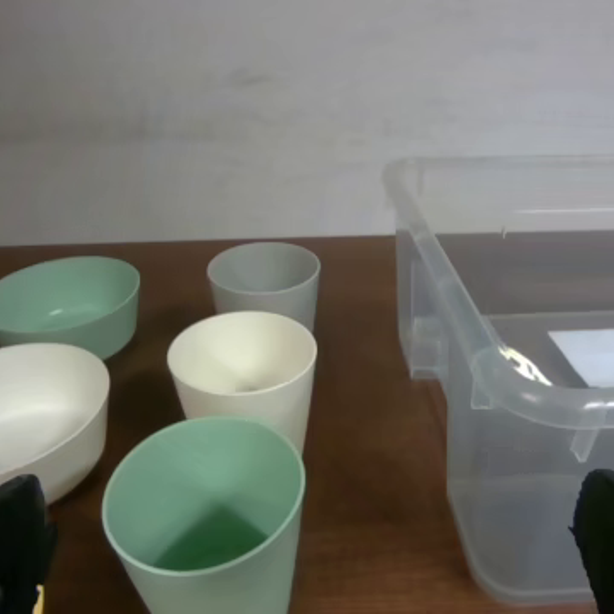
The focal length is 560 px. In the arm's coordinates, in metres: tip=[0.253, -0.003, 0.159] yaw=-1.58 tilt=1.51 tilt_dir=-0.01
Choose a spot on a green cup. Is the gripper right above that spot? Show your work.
Green cup: pixel (202, 514)
Where the gripper would land: below the picture
Offset right in the picture: about -0.056 m
Offset up in the picture: about 0.115 m
Picture right, in the arm's axes = (cos(yaw), sin(yaw)) = (cos(-1.58), sin(-1.58)) = (-0.009, -1.000)
Picture up, in the arm's axes = (-sin(yaw), cos(yaw)) = (1.000, -0.009)
Move = offset right * picture right + offset up * picture up = -0.056 * (-0.009, -1.000) + 0.115 * (1.000, -0.009) = (0.116, 0.055) m
New position = tip + move = (0.253, -0.003) + (0.116, 0.055) = (0.369, 0.052) m
Length of the move = sqrt(0.116^2 + 0.055^2) = 0.128 m
Lined up (within 0.02 m)? 0.128 >= 0.02, so no
